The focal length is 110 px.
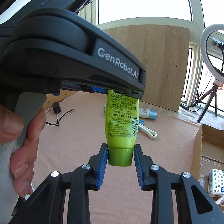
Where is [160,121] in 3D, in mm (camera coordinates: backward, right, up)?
(-389, 190, -36)

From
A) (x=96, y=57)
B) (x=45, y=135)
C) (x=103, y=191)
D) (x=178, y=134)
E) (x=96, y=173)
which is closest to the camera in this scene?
(x=96, y=57)

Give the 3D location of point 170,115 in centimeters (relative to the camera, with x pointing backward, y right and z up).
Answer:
(-41.9, 25.6, -1.1)

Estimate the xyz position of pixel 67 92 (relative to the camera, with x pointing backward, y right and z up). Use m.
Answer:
(-0.658, -0.296, 0.136)

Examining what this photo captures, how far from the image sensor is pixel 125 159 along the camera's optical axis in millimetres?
100

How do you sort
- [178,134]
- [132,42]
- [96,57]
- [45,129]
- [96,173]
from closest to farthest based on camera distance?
1. [96,57]
2. [96,173]
3. [178,134]
4. [45,129]
5. [132,42]

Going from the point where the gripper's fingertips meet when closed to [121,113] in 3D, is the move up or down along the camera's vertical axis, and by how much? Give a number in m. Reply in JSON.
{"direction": "up", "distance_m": 0.044}

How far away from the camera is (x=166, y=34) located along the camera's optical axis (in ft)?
1.108

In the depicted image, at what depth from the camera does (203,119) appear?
36.9 cm

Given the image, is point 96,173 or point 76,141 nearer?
point 96,173

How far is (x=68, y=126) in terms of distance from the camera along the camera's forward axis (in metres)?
0.411

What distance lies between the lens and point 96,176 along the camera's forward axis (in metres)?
0.069

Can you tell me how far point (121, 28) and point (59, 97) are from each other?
0.548 m

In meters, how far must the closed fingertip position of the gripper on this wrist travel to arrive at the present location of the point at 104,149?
0.030

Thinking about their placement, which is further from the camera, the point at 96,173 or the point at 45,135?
the point at 45,135

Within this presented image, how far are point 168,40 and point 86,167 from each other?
1.736 ft

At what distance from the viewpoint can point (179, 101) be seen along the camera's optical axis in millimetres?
409

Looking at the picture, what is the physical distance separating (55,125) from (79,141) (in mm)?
171

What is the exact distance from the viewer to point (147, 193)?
181 millimetres

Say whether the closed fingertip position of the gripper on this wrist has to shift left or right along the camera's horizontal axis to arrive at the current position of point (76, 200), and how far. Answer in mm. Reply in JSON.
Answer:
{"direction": "left", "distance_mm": 34}

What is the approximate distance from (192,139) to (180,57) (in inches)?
13.40

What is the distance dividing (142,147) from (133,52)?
44.3 centimetres

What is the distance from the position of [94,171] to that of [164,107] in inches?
18.91

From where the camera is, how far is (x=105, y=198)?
0.601 feet

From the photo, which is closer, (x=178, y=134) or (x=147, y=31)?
(x=178, y=134)

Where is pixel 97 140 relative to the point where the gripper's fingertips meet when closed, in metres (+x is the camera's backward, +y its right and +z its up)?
(-0.214, -0.060, -0.048)

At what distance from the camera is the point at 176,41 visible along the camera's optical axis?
0.326 m
